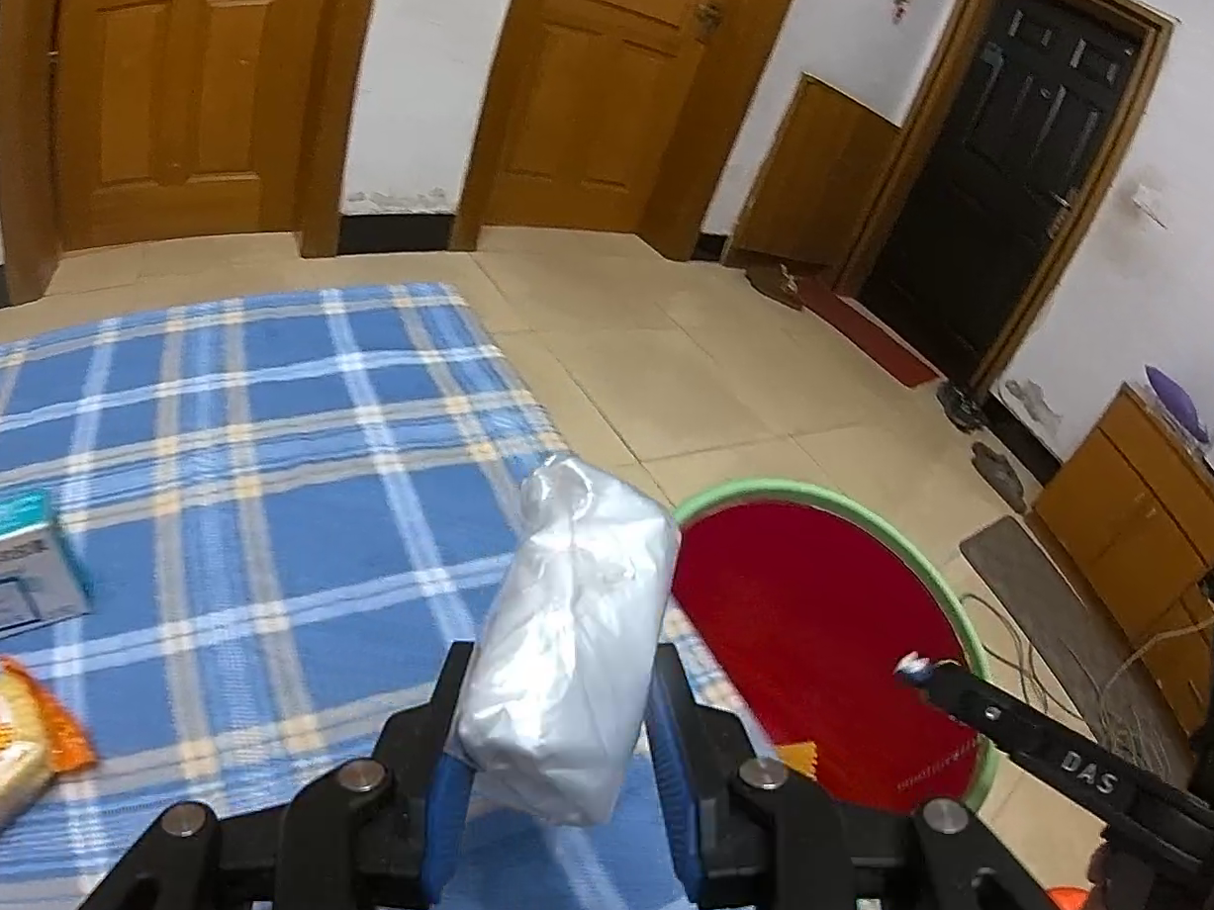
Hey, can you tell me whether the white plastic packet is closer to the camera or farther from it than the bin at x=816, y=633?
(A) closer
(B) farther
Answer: A
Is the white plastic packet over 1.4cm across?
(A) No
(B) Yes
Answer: B
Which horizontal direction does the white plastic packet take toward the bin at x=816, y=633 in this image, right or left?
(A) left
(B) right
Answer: B
